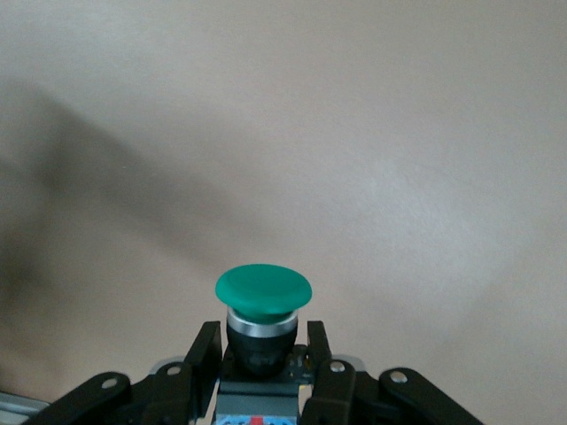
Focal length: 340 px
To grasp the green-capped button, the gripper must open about four centimetres.
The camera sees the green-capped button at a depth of thirteen centimetres.
